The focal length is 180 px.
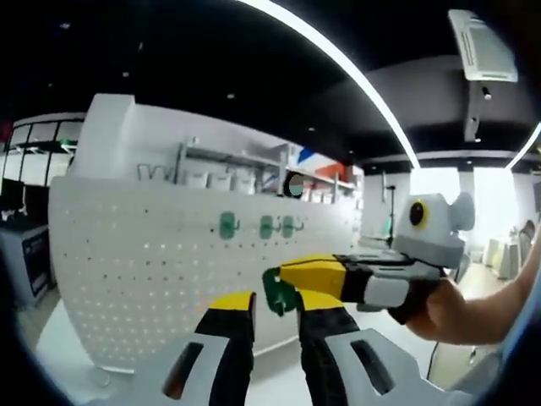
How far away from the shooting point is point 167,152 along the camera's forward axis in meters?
2.23

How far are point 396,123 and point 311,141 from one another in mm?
1782

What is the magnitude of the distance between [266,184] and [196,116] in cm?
170.4

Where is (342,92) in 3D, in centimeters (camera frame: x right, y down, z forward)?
(100.0, -164.4, 205.9)

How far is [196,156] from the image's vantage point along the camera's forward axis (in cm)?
231.9

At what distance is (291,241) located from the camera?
0.36 m

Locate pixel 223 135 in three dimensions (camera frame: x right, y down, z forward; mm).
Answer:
(-818, -1179, 2729)

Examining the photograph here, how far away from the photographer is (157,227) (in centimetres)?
21.7

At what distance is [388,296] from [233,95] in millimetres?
2650

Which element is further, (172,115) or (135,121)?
(172,115)

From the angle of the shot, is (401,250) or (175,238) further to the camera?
(175,238)

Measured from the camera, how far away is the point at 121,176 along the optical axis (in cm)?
181.7

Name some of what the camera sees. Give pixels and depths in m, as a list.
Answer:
- green hook (277,292): 0.130 m
- white pegboard (153,271): 0.211 m

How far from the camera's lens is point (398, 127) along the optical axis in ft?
7.29

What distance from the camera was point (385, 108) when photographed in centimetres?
183.7

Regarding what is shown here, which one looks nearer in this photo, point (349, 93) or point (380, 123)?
point (349, 93)

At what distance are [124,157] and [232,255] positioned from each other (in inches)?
104.89

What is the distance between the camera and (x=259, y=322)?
32.4 cm
